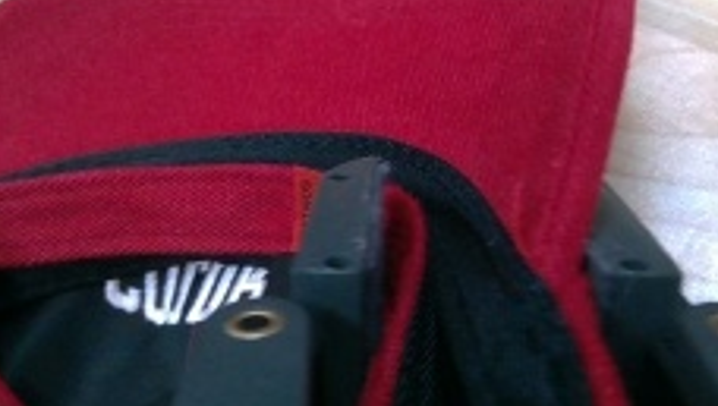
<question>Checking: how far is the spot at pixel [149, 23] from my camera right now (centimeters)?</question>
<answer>about 18.9 cm</answer>
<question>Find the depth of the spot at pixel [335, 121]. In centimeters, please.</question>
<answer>about 15.7 cm</answer>
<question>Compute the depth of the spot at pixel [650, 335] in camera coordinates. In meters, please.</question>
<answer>about 0.072 m</answer>
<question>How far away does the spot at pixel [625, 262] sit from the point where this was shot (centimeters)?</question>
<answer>about 7.4 cm</answer>
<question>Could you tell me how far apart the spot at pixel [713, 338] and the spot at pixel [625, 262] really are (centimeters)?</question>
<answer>about 1.2 cm</answer>
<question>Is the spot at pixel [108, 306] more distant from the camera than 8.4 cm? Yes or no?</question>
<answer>yes</answer>
